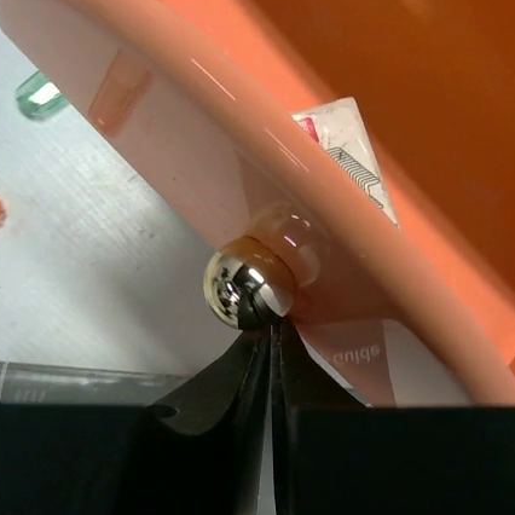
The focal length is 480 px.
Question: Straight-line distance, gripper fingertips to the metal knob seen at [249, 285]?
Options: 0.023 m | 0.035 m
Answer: 0.035 m

